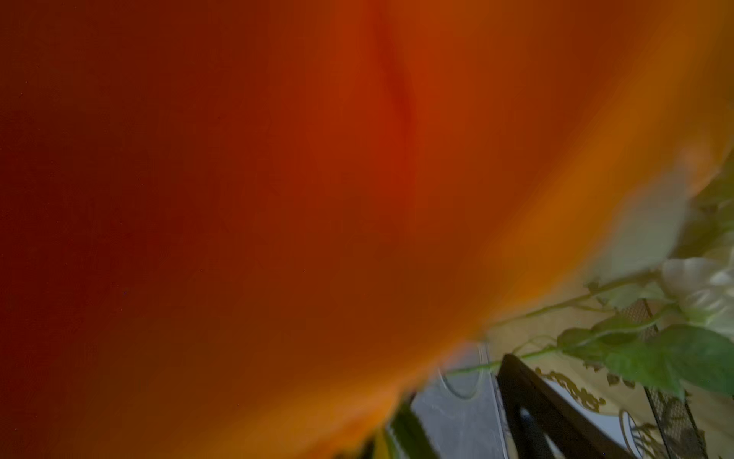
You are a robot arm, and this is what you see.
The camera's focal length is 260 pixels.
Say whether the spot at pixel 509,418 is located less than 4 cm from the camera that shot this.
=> no
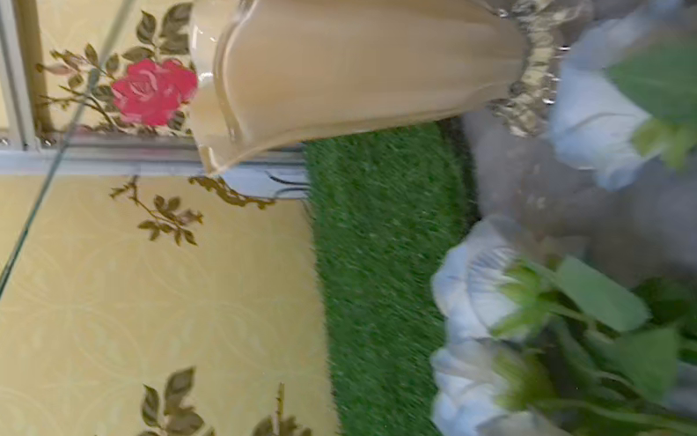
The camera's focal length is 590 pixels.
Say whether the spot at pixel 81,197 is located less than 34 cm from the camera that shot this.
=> no
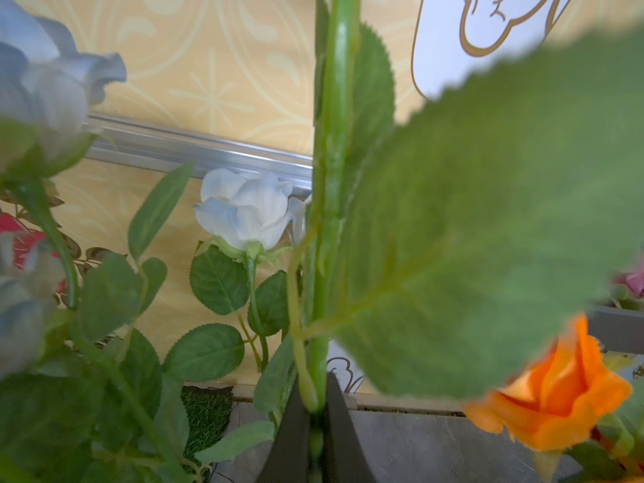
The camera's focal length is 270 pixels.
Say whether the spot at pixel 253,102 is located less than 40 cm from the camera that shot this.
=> yes
